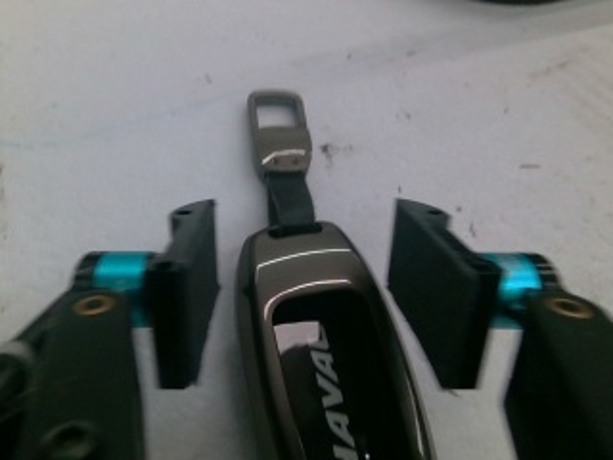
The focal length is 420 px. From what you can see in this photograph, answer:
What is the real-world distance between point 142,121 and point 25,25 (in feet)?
0.252

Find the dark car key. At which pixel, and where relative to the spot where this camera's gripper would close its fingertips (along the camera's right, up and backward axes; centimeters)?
(322,336), offset (0.4, -1.6, 2.0)

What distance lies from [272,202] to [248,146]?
42 mm

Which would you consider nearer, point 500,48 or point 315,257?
point 315,257

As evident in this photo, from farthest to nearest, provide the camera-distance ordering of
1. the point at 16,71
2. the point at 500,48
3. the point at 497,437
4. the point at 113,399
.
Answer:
the point at 500,48
the point at 16,71
the point at 497,437
the point at 113,399

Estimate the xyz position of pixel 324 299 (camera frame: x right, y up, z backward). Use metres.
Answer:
(0.004, -0.016, -0.094)

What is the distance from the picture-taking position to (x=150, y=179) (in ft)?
0.453

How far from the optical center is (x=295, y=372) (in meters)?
0.089

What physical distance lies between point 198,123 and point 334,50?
0.076 meters

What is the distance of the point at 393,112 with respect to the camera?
0.575ft

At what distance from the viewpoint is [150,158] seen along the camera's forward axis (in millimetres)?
142

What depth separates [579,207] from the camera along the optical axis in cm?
16.5

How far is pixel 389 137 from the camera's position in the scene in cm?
16.8

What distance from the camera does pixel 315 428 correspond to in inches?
3.31

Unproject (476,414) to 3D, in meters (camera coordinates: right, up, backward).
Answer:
(0.047, -0.051, -0.119)

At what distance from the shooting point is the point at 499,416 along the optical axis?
0.393ft

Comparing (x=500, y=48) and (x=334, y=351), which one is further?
(x=500, y=48)

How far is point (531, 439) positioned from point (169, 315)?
62 millimetres
